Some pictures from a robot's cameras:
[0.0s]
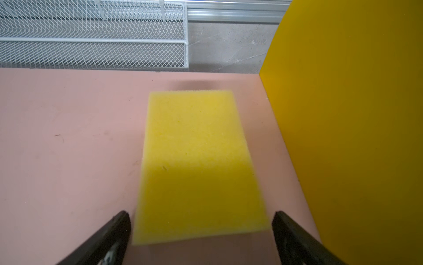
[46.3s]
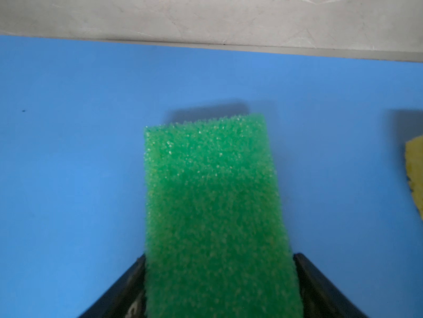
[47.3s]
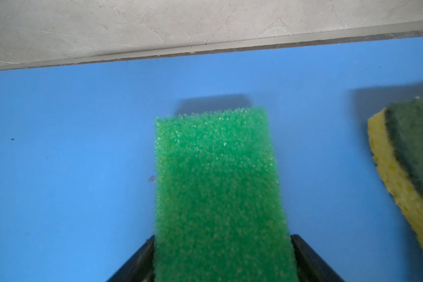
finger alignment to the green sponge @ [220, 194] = Left 0.2 cm; up 2.9 cm
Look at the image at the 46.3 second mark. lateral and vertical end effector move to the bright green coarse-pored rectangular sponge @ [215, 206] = Left 0.3 cm; up 3.1 cm
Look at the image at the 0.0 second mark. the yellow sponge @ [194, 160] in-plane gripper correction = Left 0.4 cm; up 3.1 cm
